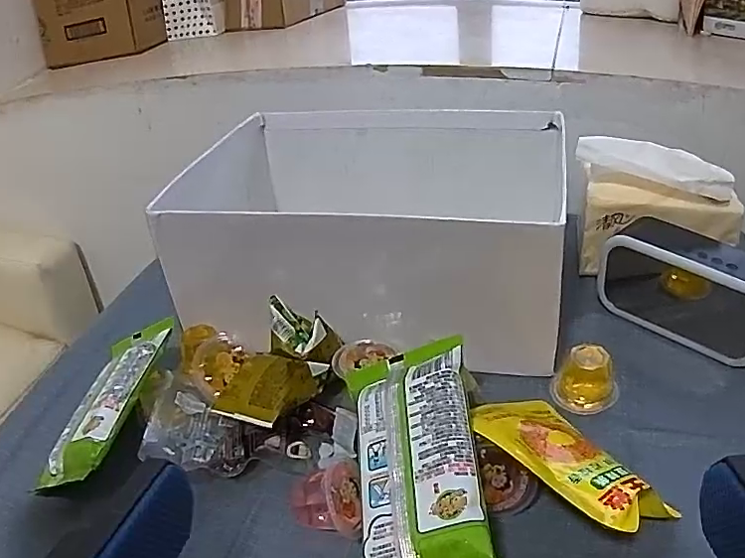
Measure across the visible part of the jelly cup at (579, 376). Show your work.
Actual size ≈ 4.1 cm
Edges: (559, 368), (616, 392)
Size in pixels = √((616 - 559)² + (392 - 368)²) = 62 px
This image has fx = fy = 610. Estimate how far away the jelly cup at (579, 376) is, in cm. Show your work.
Distance from the camera = focal length × actual size / size in pixels = 610 × 4.1 / 62 = 40.3 cm
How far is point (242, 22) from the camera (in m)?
0.914
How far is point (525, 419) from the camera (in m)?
0.343
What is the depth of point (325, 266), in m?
0.388
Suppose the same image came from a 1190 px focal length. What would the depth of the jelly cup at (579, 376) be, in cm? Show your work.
Distance from the camera = focal length × actual size / size in pixels = 1190 × 4.1 / 62 = 78.7 cm
